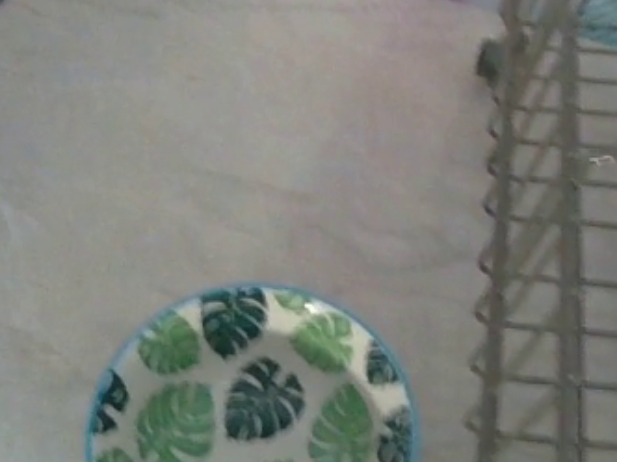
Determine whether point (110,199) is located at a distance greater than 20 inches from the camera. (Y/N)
N
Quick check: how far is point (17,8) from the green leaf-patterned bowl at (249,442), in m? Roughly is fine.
~0.34 meters
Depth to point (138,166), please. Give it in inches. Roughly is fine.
~17 inches
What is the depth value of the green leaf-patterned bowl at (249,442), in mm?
~320 millimeters
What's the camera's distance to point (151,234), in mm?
~406 millimeters
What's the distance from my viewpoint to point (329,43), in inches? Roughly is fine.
~20 inches
